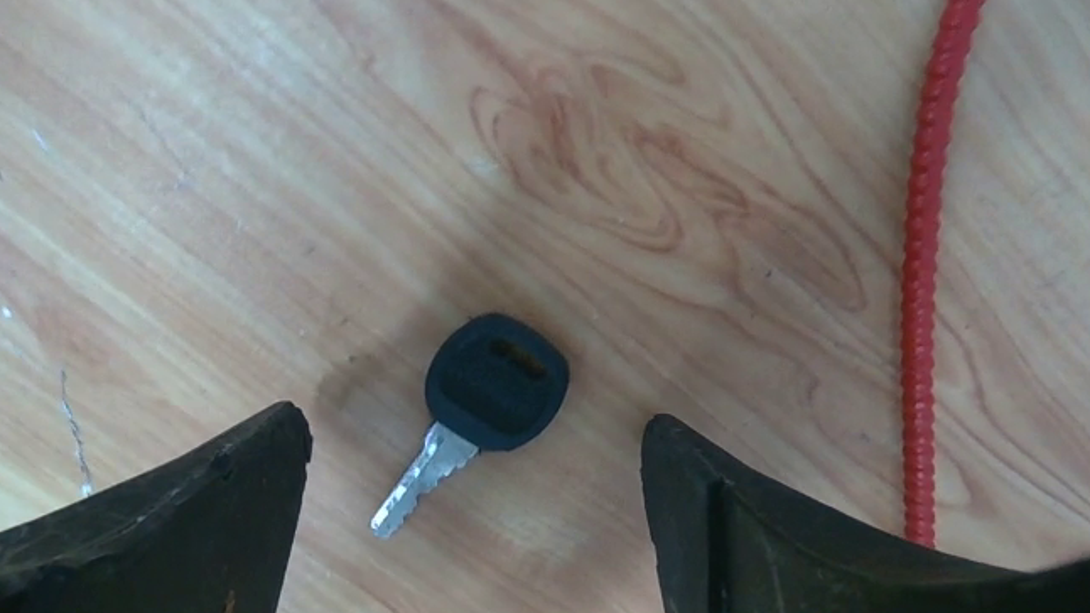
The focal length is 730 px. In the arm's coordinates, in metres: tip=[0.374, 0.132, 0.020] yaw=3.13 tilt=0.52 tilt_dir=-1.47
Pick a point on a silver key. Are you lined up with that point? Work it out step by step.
Silver key: at (451, 451)
Where the gripper would land: (471, 421)
Offset right in the picture ≈ -0.005 m
Offset up in the picture ≈ -0.010 m
Picture right, in the arm's axes = (cos(yaw), sin(yaw)) = (cos(3.13), sin(3.13)) = (-1.000, 0.012)
Picture up, in the arm's axes = (-sin(yaw), cos(yaw)) = (-0.012, -1.000)
Move = offset right * picture right + offset up * picture up = -0.005 * (-1.000, 0.012) + (-0.010) * (-0.012, -1.000) = (0.005, 0.010) m
Goal = tip + move = (0.374, 0.132) + (0.005, 0.010) = (0.379, 0.142) m
Length of the move = sqrt(0.005^2 + 0.010^2) = 0.011 m
Lined up (within 0.02 m)? 0.011 < 0.02, so yes
